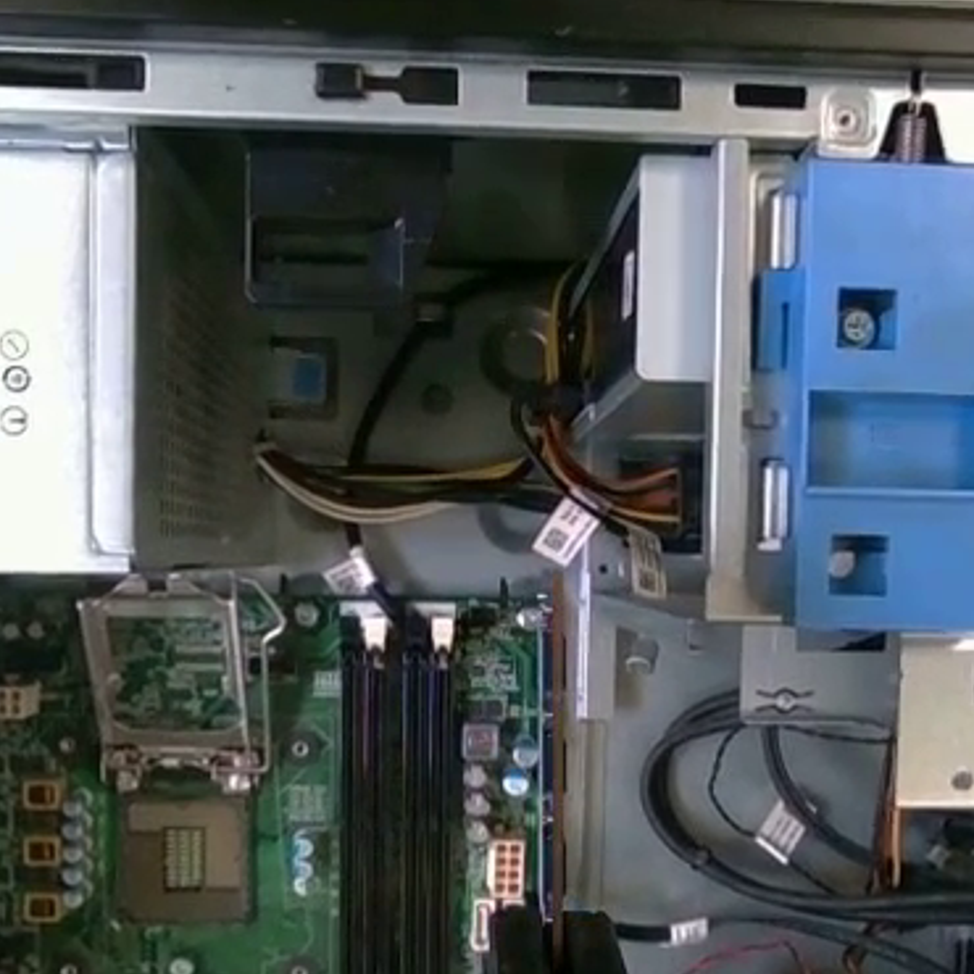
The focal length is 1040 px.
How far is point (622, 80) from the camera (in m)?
0.179
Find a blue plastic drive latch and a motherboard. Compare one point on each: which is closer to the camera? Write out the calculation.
Blue plastic drive latch: at (885, 335), depth ~ 18.3 cm
Motherboard: at (182, 822), depth ~ 33.5 cm
Comparison: 18.3 < 33.5
Closer: blue plastic drive latch
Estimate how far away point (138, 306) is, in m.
0.189
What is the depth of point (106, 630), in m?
0.315
